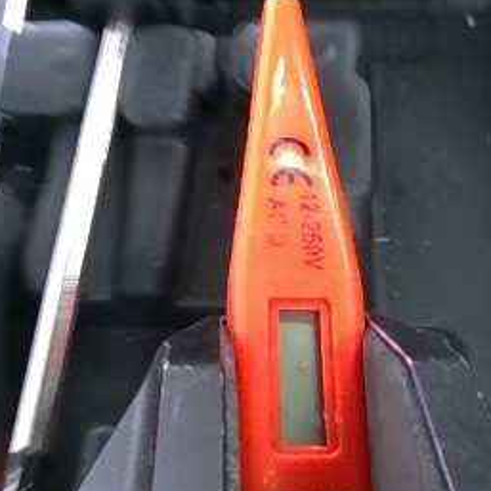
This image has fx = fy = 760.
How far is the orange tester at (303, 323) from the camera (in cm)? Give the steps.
True size ~ 1.7 cm
Endpoints: (228, 326), (365, 322)
Size in the image = sqrt((365 - 228)**2 + (326 - 322)**2) = 137 px
Distance from the camera = focal length * true size / size in the image = 760 * 1.7 / 137 = 9.4 cm
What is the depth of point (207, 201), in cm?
13.0
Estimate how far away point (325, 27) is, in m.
0.129
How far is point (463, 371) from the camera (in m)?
0.078
